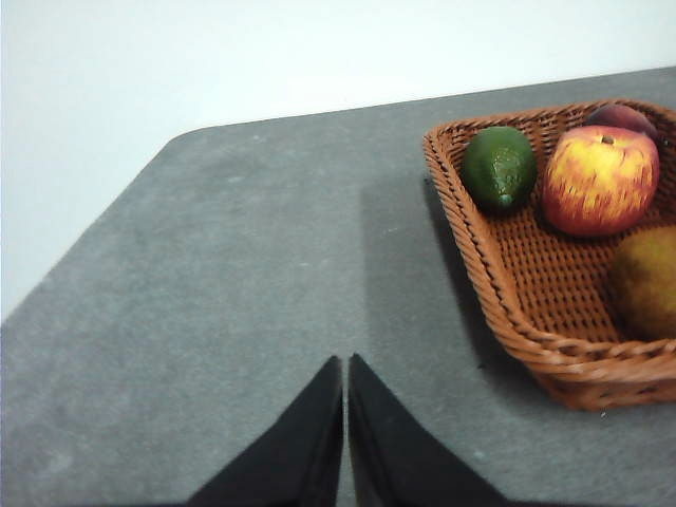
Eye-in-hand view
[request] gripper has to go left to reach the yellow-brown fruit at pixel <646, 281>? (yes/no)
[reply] No.
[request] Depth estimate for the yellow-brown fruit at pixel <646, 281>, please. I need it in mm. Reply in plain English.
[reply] Measured from the camera, the yellow-brown fruit at pixel <646, 281> is 237 mm away.
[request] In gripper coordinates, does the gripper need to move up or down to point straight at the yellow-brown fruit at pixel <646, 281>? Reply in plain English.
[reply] To aim directly at the yellow-brown fruit at pixel <646, 281>, the end effector must shift, in its own frame, down.
